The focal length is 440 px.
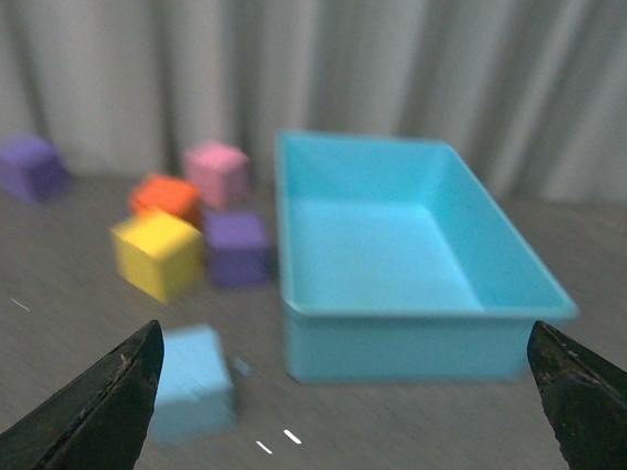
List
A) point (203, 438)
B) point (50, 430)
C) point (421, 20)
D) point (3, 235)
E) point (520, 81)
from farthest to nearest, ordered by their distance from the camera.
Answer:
point (520, 81), point (421, 20), point (3, 235), point (203, 438), point (50, 430)

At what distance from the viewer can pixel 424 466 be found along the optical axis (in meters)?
0.344

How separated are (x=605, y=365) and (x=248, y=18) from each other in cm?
59.8

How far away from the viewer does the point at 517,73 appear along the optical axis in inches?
25.82

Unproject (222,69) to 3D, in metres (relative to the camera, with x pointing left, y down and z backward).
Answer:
(0.120, -0.220, -0.582)

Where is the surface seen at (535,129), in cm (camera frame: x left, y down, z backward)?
(-33.5, -16.0, -67.5)

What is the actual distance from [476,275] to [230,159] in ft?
1.130

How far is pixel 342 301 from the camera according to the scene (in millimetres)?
481

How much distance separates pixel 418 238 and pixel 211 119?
0.335 meters

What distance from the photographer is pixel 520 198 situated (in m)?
0.733

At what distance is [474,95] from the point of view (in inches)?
25.53

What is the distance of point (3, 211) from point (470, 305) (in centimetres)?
57.5

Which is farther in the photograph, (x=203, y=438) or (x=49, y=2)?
(x=49, y=2)

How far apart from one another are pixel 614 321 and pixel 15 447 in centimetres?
59.5

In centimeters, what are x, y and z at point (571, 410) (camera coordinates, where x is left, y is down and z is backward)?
(-5.0, 3.4, -8.6)

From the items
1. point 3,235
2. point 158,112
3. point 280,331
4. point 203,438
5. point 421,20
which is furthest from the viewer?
point 158,112

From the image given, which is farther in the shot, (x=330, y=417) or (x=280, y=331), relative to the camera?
(x=280, y=331)

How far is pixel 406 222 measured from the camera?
2.059 ft

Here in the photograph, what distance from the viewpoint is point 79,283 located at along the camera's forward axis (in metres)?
0.455

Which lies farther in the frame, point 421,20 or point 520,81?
point 520,81

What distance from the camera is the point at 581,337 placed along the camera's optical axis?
482 millimetres

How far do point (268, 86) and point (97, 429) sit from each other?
626 mm

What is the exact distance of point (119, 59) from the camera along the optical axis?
22.09 inches
